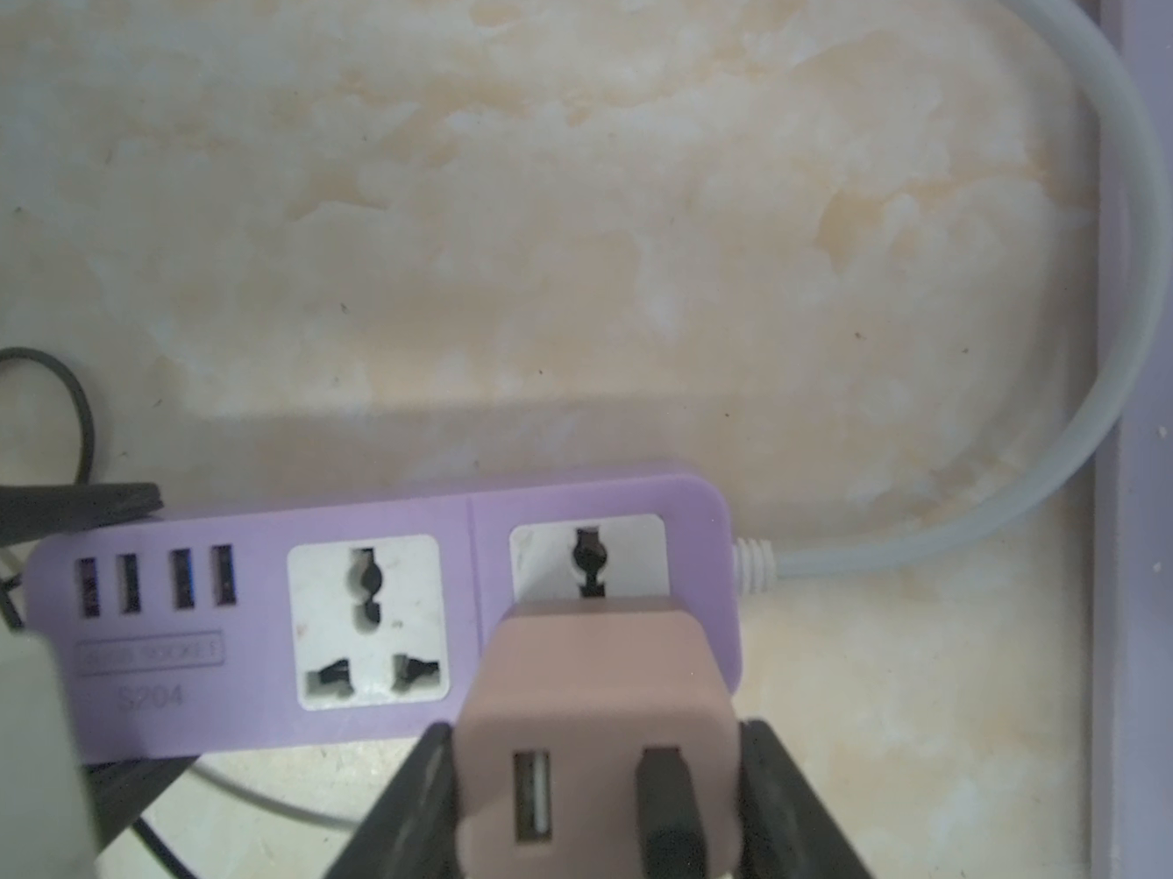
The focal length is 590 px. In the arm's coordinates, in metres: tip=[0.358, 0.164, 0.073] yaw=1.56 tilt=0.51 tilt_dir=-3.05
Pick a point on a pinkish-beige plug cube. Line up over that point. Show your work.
Pinkish-beige plug cube: at (587, 690)
Spot straight below the gripper: (600, 712)
Offset right in the picture ~ -0.001 m
Offset up in the picture ~ 0.009 m
Picture right, in the arm's axes = (cos(yaw), sin(yaw)) = (cos(1.56), sin(1.56)) = (0.011, 1.000)
Picture up, in the arm's axes = (-sin(yaw), cos(yaw)) = (-1.000, 0.011)
Move = offset right * picture right + offset up * picture up = -0.001 * (0.011, 1.000) + 0.009 * (-1.000, 0.011) = (-0.009, -0.001) m
Target = tip + move = (0.358, 0.164) + (-0.009, -0.001) = (0.349, 0.163) m
Length of the move = sqrt((-0.009)**2 + (-0.001)**2) = 0.009 m
Lined up before the move (within 0.02 m)? 0.009 < 0.02, so yes
